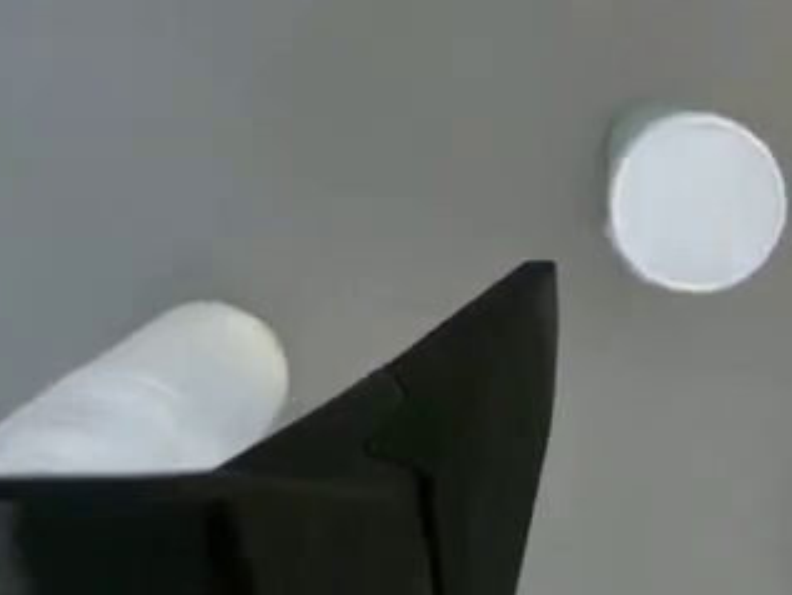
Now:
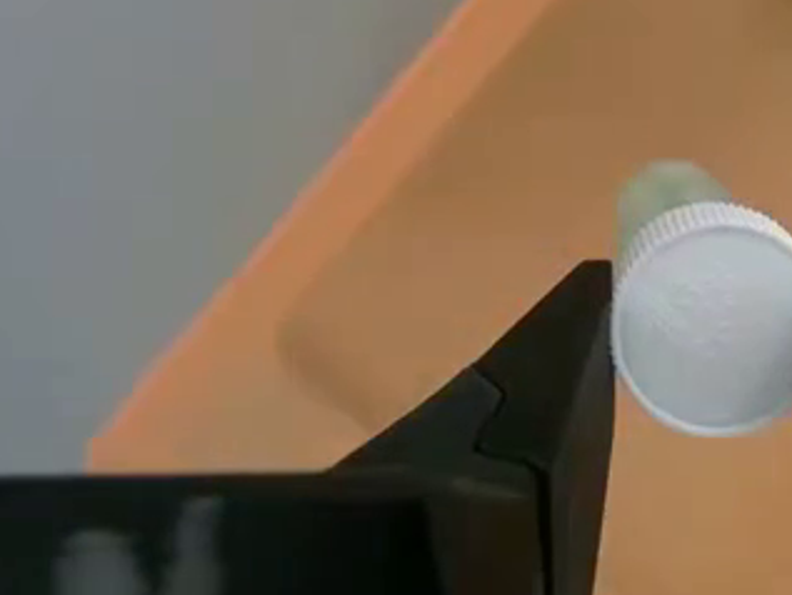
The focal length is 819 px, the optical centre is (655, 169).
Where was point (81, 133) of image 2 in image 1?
out of view
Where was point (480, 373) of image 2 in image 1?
on the gripper
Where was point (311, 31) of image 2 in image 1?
out of view
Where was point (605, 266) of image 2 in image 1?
on the gripper
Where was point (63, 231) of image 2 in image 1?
out of view
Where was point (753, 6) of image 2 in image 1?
out of view
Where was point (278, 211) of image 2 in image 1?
out of view
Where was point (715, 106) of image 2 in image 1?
out of view
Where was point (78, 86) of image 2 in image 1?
out of view
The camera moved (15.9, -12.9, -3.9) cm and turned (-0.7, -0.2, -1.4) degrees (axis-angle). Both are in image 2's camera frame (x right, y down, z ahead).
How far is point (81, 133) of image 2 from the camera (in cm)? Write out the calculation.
Same point in image 1: out of view, so can't triangulate
Estimated depth ≈ 20.5 cm
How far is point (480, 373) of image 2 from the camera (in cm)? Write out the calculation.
Same point in image 1: it moves with the camera, so can't triangulate
Estimated depth ≈ 7.5 cm
